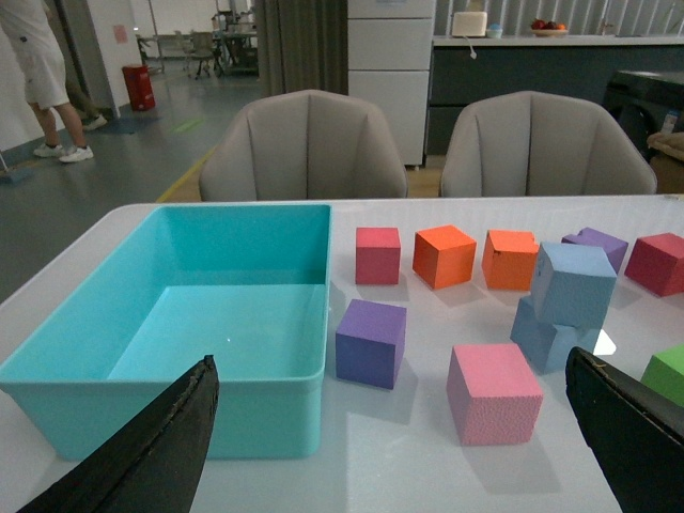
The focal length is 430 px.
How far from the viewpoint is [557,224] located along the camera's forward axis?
2.471 ft

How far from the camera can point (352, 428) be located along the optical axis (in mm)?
386

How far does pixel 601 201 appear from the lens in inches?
33.20

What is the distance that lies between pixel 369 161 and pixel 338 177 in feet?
0.31

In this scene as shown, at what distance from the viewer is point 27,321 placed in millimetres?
526

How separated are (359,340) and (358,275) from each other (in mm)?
190

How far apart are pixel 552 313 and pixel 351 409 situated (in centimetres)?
21.4

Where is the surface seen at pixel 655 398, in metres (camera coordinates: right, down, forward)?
(0.059, 0.025, 0.079)

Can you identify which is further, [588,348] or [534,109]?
[534,109]

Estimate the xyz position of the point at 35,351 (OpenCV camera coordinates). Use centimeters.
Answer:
(-24.7, 7.1, 34.2)

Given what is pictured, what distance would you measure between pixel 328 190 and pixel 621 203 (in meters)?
0.62

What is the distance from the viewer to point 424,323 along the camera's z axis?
0.52 m

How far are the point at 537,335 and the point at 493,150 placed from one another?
0.70 meters

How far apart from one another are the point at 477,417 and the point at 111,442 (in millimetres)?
324

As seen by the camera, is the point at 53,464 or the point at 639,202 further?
the point at 639,202

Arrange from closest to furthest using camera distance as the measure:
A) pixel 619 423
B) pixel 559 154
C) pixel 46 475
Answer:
pixel 619 423, pixel 46 475, pixel 559 154

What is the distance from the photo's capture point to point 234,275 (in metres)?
0.60

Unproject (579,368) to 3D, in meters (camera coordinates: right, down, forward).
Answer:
(0.053, 0.023, 0.094)

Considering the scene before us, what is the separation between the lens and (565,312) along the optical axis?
15.92 inches

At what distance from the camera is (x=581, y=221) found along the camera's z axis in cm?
76.6

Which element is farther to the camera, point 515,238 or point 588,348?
point 515,238

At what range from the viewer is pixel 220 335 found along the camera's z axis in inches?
19.63

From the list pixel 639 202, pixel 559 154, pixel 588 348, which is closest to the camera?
pixel 588 348
